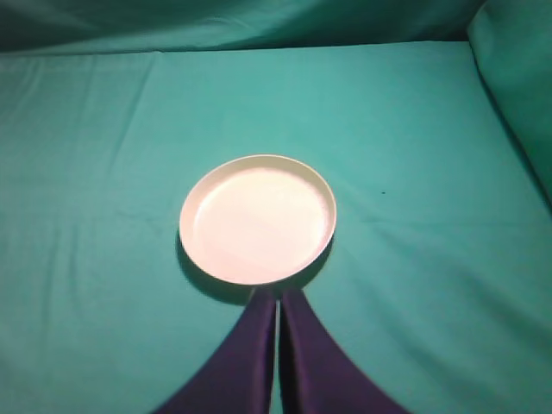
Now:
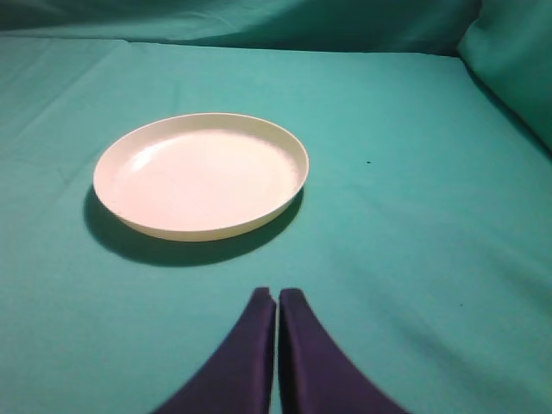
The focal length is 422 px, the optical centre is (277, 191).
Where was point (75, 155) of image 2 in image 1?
[156, 204]
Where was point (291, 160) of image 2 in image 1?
[321, 198]
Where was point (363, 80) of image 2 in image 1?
[377, 85]
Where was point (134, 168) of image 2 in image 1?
[203, 215]
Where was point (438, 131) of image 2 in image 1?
[441, 148]
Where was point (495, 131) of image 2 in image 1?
[490, 143]
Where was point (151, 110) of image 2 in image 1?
[201, 145]
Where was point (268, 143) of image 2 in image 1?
[301, 179]
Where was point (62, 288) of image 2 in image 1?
[182, 329]
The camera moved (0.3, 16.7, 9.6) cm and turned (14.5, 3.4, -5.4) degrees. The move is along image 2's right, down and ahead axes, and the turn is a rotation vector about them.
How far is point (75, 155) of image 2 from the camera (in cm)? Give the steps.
Same point in image 1: (156, 204)
Lens distortion: small
Corrected for the turn = (156, 204) rotated by (-14.5, -3.4, 5.4) degrees = (117, 302)
Shift in y = 302 − 155 = 147 px
Pixels from centre = 302 − 191 = 111 px
Depth = (focal length × move down − pixels from centre × move ahead) / shift = (422 × 16.7 − 111 × 9.6) / 147 = (7047.4 − 1065.6) / 147 = 5981.8 / 147 = 40.7 cm
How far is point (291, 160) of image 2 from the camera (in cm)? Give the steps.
Same point in image 1: (321, 198)
Lens distortion: small
Corrected for the turn = (321, 198) rotated by (-14.5, -3.4, 5.4) degrees = (291, 310)
Shift in y = 310 − 160 = 150 px
Pixels from centre = 310 − 191 = 119 px
Depth = (focal length × move down − pixels from centre × move ahead) / shift = (422 × 16.7 − 119 × 9.6) / 150 = (7047.4 − 1142.4) / 150 = 5905 / 150 = 39.4 cm
